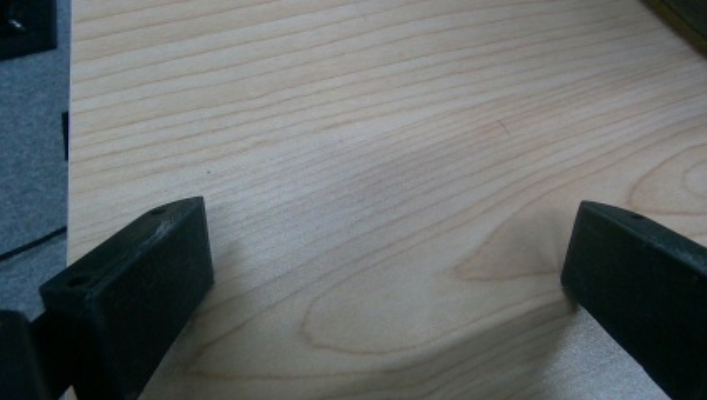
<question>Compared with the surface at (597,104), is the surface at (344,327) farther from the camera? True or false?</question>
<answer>false</answer>
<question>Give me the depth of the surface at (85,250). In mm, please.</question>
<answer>98mm</answer>
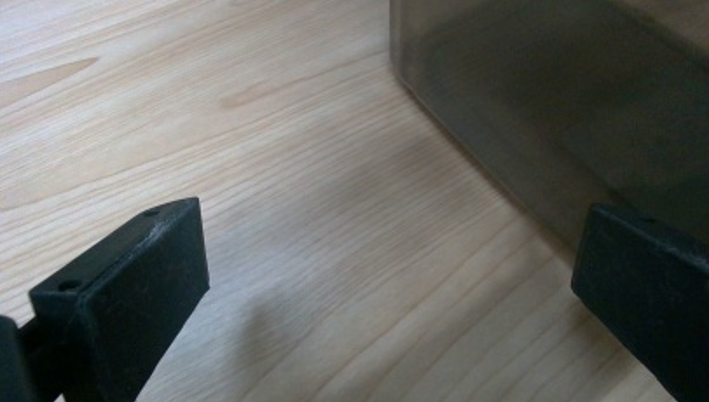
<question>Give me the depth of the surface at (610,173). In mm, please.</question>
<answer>85mm</answer>
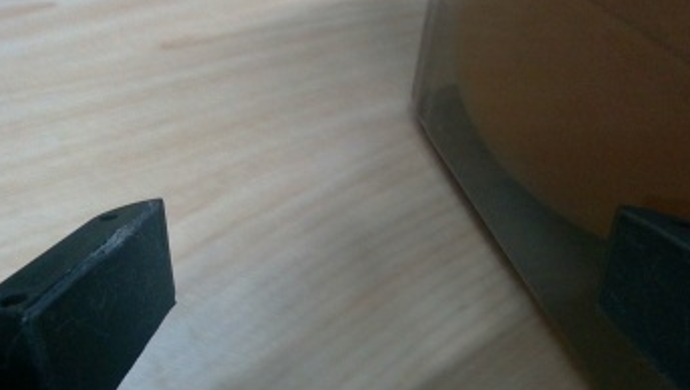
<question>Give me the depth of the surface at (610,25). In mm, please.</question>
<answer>85mm</answer>
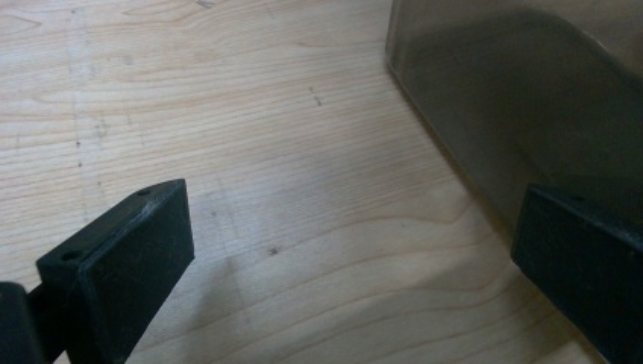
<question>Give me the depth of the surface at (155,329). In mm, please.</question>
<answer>100mm</answer>
